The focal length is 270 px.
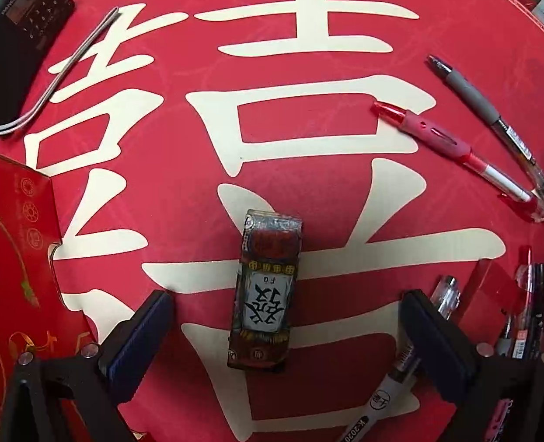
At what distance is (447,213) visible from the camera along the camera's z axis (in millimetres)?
111

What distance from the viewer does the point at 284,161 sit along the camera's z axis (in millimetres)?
118

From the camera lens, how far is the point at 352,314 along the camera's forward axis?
0.356 ft

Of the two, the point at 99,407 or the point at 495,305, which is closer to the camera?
the point at 99,407

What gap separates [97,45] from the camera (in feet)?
0.451

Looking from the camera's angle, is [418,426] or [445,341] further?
[418,426]

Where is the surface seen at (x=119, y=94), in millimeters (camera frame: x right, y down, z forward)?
(-92, -74, 129)

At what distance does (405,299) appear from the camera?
0.330 feet

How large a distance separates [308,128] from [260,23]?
0.079m

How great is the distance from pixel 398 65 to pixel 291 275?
5.04 inches

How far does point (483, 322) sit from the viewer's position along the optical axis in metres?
0.094

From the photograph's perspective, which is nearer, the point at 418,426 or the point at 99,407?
the point at 99,407

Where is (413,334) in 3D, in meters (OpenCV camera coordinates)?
(0.056, 0.046, 0.090)

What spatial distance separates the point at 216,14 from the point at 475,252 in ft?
0.675

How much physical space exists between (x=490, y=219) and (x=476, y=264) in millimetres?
27

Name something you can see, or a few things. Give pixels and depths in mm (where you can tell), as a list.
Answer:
- black radio (9, 40)
- red pen (455, 149): 106 mm
- grey-grip pen (477, 101): 109 mm
- small dark box (264, 289): 102 mm
- red round mat (336, 197): 115 mm

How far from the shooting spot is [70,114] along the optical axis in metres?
0.131

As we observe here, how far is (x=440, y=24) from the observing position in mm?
126
